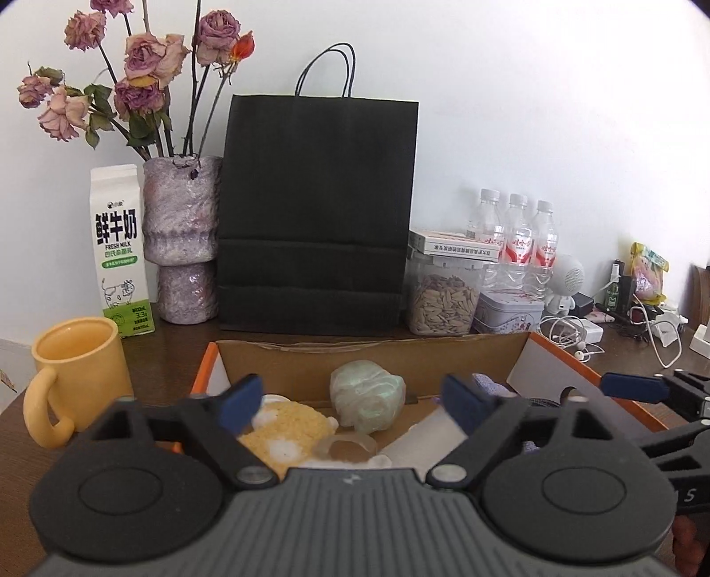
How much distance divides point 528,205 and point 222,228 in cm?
52.1

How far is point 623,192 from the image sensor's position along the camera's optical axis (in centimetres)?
55.4

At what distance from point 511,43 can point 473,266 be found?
46.2cm

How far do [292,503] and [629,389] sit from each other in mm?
239

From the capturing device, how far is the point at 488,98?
1.562 ft

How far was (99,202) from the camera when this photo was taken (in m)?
0.310

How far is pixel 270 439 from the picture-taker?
176 millimetres

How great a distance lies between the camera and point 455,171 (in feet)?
1.692

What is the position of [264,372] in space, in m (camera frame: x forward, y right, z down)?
(0.276, -0.077, 0.066)

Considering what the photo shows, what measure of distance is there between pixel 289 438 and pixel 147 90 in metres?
0.378

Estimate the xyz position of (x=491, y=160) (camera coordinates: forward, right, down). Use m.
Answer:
(0.513, 0.245, -0.240)

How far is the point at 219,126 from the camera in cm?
44.0

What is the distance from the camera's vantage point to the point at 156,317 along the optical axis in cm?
45.0

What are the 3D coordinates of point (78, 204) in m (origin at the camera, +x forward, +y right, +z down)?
(0.449, -0.520, -0.174)

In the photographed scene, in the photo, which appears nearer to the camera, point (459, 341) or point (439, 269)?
point (459, 341)

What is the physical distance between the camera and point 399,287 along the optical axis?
17.66 inches

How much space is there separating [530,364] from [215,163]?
0.459 meters

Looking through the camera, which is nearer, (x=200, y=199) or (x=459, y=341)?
(x=459, y=341)

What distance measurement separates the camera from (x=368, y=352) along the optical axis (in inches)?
11.38

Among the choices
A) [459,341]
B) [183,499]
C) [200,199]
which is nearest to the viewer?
[183,499]

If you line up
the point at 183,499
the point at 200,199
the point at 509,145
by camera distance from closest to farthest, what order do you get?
the point at 183,499 < the point at 200,199 < the point at 509,145

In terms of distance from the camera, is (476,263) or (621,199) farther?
(621,199)

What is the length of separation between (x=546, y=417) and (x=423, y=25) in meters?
0.614
